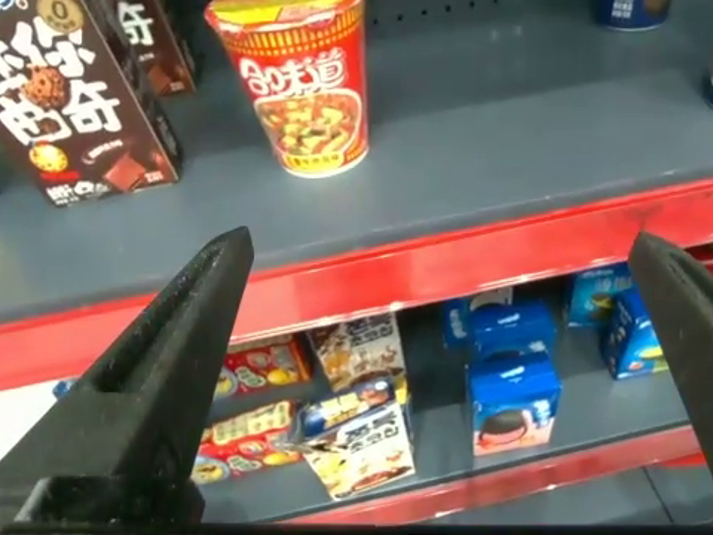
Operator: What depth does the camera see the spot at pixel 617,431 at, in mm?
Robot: Maybe 567 millimeters.
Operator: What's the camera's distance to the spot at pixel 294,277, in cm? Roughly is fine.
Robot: The spot at pixel 294,277 sits about 28 centimeters away.
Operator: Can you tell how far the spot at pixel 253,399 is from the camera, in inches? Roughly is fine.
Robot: It's about 27 inches away.
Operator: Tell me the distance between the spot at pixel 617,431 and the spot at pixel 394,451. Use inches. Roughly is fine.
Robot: About 11 inches apart.
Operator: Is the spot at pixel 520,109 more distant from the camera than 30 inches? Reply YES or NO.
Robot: NO
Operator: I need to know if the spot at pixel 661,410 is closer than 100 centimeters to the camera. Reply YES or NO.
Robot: YES
